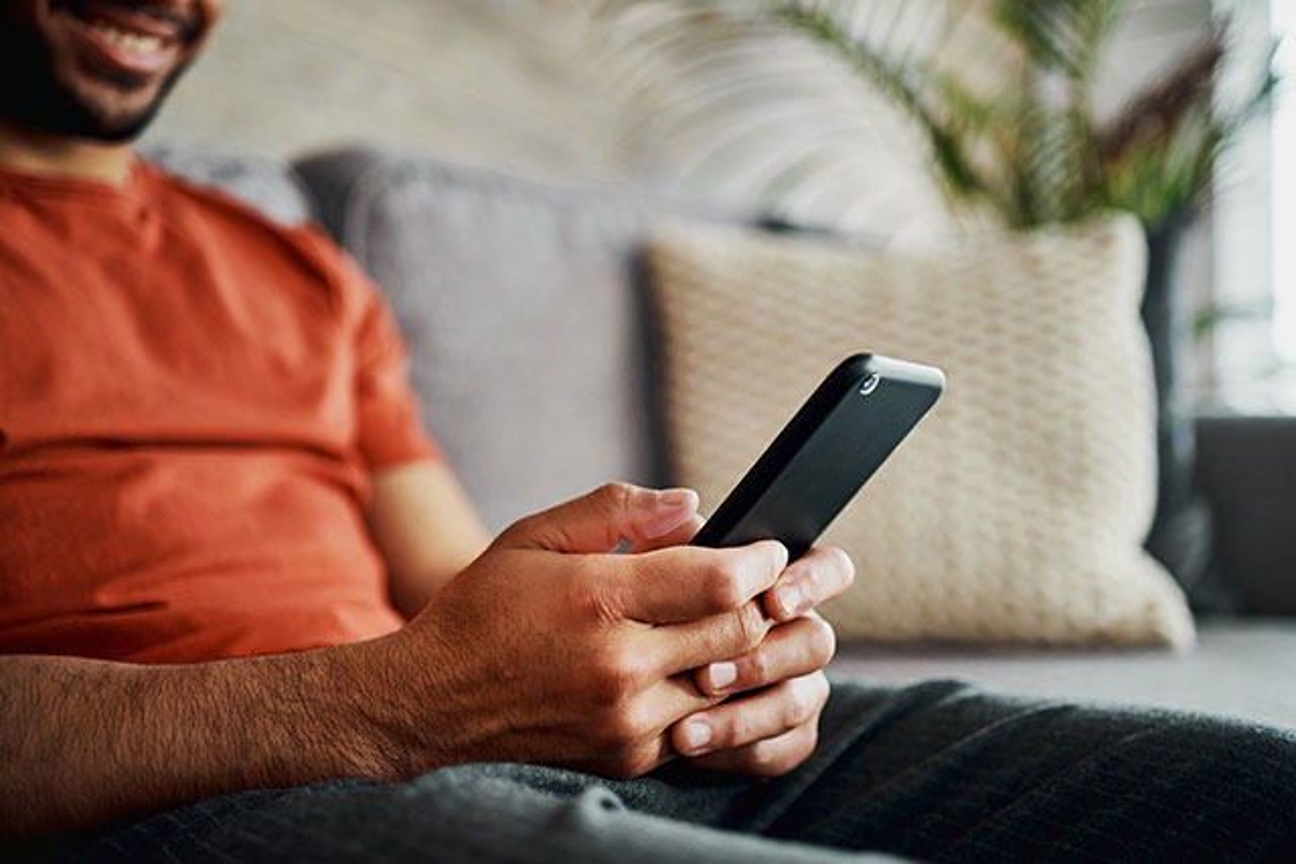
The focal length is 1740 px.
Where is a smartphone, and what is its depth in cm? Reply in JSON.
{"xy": [825, 454], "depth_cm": 60.0}
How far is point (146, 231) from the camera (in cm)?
76.2
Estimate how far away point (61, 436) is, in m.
0.680
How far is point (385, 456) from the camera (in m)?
0.817
